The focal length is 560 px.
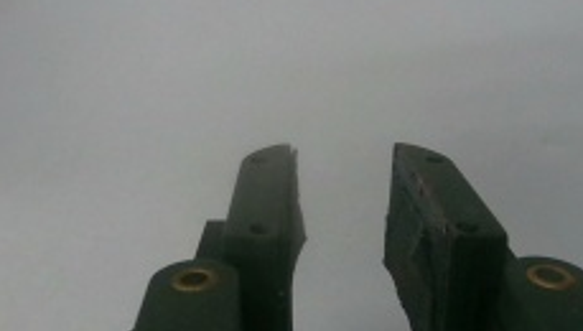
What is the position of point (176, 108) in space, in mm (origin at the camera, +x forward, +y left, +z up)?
(216, 45, 22)

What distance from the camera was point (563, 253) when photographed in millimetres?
139

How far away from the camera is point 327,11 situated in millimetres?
210

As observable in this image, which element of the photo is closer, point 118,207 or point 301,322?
point 301,322

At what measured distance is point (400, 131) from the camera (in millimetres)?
173

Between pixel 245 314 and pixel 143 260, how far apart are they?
0.120 metres

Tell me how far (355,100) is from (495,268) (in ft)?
0.385

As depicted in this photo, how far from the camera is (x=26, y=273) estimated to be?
0.205 meters

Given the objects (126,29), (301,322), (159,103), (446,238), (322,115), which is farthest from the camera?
(126,29)

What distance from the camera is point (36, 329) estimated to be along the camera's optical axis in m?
0.191

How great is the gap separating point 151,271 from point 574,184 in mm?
130

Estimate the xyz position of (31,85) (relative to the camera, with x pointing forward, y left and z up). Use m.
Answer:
(0.261, 0.123, 0.038)

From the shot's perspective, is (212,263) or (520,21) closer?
(212,263)

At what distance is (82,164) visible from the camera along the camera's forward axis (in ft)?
0.726

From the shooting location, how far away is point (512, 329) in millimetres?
67

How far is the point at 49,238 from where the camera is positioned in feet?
0.686

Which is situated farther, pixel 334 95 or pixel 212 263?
pixel 334 95

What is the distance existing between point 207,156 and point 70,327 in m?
0.074

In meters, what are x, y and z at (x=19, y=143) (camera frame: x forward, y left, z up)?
(0.244, 0.120, 0.010)

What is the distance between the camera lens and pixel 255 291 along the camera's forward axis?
0.076 meters

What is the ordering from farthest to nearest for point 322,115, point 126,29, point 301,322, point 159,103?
point 126,29 > point 159,103 > point 322,115 > point 301,322

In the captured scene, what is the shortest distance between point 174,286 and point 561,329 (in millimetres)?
46

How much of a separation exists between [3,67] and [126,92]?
9.0 cm
